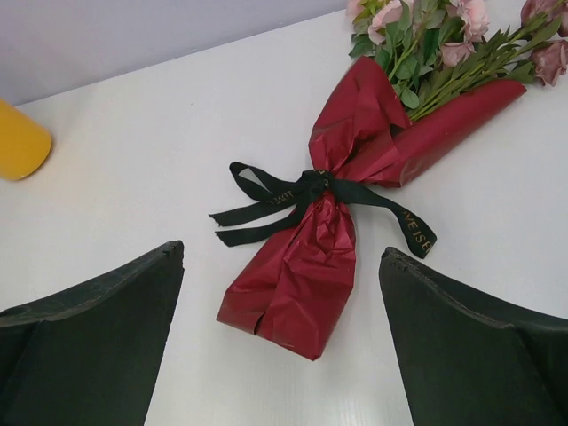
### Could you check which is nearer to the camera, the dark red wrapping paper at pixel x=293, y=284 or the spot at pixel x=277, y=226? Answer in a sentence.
From the camera's viewpoint, the closer of the dark red wrapping paper at pixel x=293, y=284 and the spot at pixel x=277, y=226 is the dark red wrapping paper at pixel x=293, y=284.

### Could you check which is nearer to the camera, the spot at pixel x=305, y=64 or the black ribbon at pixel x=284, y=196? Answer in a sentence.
From the camera's viewpoint, the closer of the spot at pixel x=305, y=64 and the black ribbon at pixel x=284, y=196 is the black ribbon at pixel x=284, y=196.

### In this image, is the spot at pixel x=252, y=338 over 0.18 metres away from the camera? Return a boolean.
true

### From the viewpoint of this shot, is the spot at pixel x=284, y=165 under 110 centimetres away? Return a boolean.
true

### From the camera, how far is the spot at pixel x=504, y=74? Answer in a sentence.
Relative to the camera, the spot at pixel x=504, y=74 sits at a depth of 16.4 inches.

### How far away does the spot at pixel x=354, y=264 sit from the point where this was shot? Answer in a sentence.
In this image, the depth of the spot at pixel x=354, y=264 is roughly 14.2 inches.

